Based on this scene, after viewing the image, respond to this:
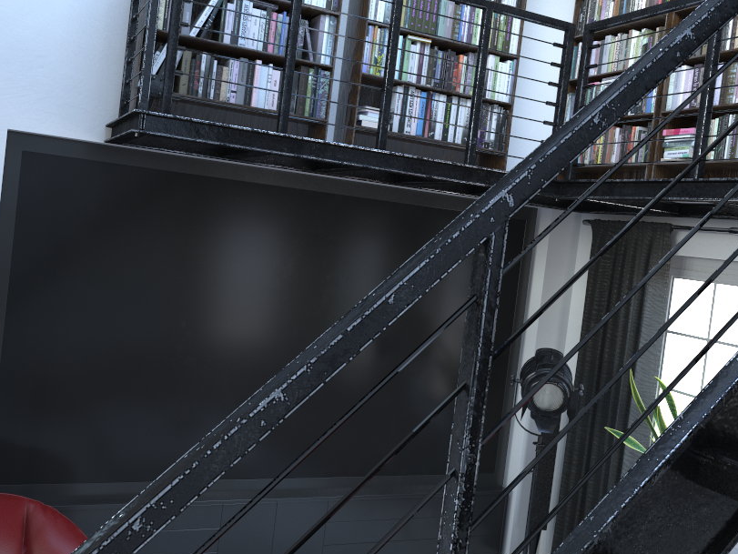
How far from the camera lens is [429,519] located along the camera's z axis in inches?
210

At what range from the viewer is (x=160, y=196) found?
4464 millimetres

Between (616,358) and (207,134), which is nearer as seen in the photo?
(207,134)

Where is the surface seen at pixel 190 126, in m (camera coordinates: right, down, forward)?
(-0.77, -0.65, 3.47)

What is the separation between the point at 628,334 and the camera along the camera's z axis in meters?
4.95

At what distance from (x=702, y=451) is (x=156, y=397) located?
12.7 feet

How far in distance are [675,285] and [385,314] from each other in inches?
176

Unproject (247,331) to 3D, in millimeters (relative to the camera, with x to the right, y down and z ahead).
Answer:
(-718, 321, 4755)

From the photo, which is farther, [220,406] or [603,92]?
[220,406]

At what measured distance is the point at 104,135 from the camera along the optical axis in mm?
4196

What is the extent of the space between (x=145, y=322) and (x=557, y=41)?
3205 millimetres

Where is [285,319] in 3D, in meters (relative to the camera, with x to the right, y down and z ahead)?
(-0.50, 0.26, 4.85)

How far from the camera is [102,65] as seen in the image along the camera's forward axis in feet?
13.6

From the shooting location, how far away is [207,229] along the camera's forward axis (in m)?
4.59

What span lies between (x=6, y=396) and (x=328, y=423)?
1.85 meters

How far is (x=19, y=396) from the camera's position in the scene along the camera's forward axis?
4263 millimetres

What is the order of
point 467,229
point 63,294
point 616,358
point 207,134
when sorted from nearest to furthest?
point 467,229
point 207,134
point 63,294
point 616,358

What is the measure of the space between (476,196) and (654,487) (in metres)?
4.12

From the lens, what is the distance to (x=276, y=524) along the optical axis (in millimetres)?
4877

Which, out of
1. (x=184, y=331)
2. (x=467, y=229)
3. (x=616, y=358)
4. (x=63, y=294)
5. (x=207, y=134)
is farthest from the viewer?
(x=616, y=358)

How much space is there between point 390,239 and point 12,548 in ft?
8.84

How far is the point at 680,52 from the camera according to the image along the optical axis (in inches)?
40.1
